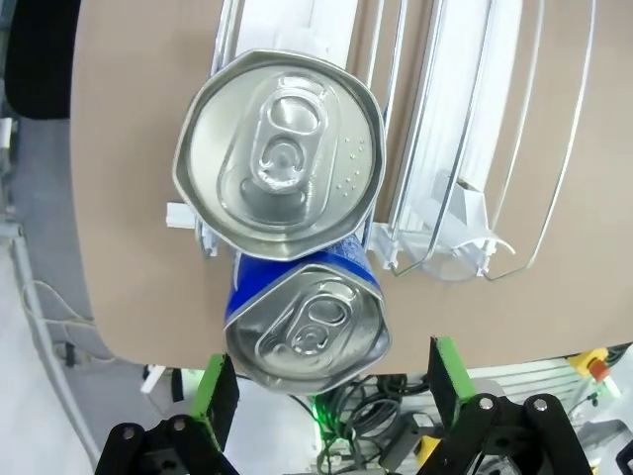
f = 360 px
[request] distance from the spot at <607, 281> to the spot at <43, 243> in cm?
[reply] 163.3 cm.
[request] Is the camera more than 33 cm away from the spot at <520, 190>?
[reply] No.
[request] Where along the depth axis is the spot at <147, 273>, counting from the camera in cm?
[reply] 24.6 cm.
[request] camera to the spot at <74, 395> distance pls
I need it in cm.
[reply] 147.0 cm.
[request] depth of the spot at <609, 387>
I need it in cm.
[reply] 57.0 cm.
[request] Which is closer to the camera if you compare the spot at <43, 243> and the spot at <607, 281>?
[reply] The spot at <607, 281>.
[request] Is it more than 11 cm from the camera to the spot at <100, 117>?
[reply] Yes.
